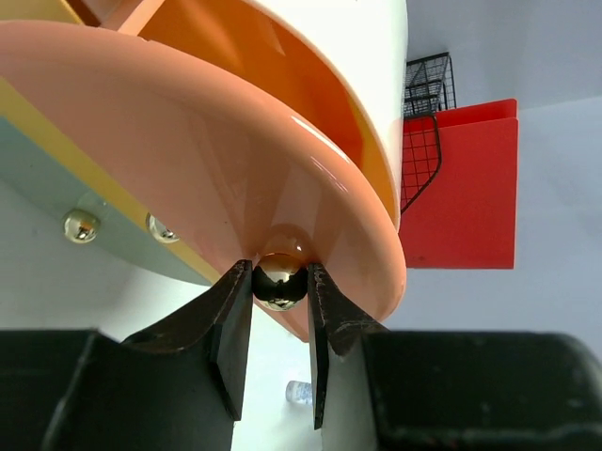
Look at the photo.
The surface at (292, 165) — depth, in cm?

9.9 centimetres

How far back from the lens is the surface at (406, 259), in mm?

530 millimetres

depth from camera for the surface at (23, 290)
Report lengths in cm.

25.7 centimetres

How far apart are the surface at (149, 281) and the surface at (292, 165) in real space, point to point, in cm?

29.8 centimetres

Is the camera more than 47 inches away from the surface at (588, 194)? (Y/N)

N

